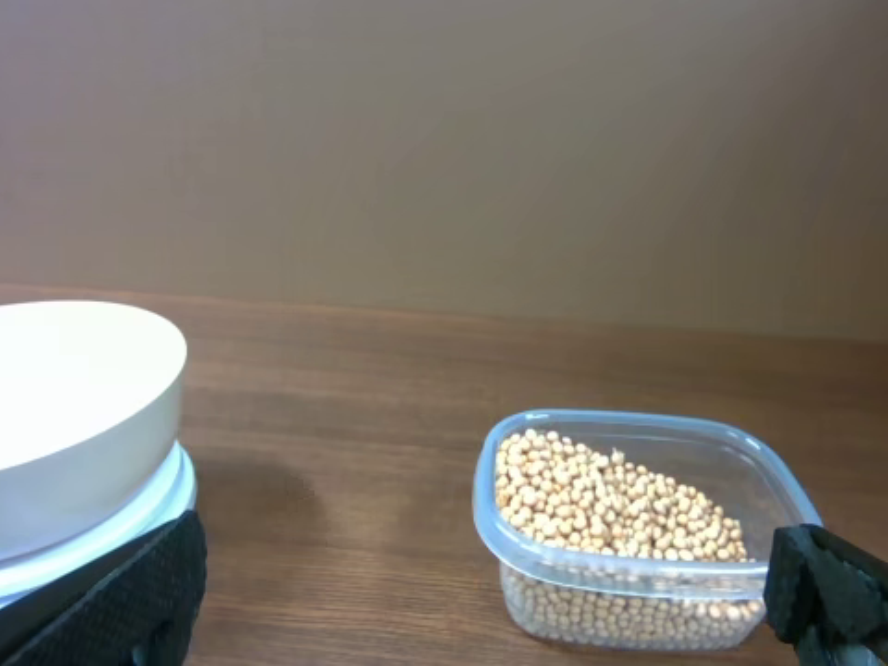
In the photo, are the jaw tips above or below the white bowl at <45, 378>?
below
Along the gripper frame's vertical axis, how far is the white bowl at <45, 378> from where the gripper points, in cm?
down 10
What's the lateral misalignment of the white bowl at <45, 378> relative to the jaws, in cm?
left 27
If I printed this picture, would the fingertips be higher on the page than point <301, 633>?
yes
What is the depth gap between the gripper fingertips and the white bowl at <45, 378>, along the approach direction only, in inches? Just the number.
9
